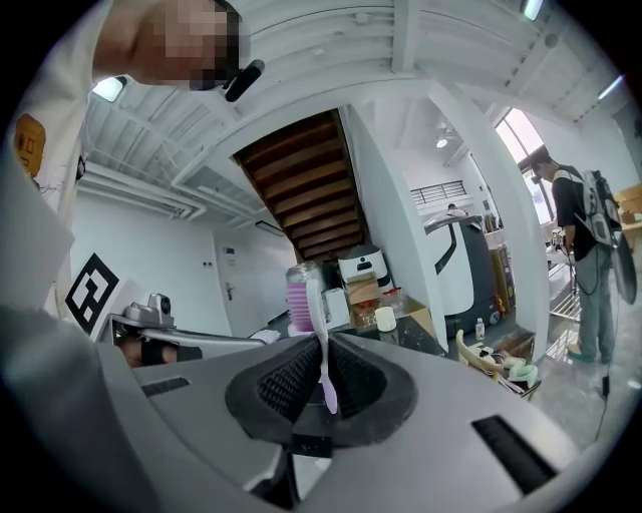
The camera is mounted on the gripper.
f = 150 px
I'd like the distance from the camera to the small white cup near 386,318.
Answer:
It's about 2.1 ft away.
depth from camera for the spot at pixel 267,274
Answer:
That's 12.7 ft.
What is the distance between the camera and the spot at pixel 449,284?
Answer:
Approximately 3.5 ft.
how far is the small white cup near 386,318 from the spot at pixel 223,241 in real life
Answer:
I get 10.4 ft.
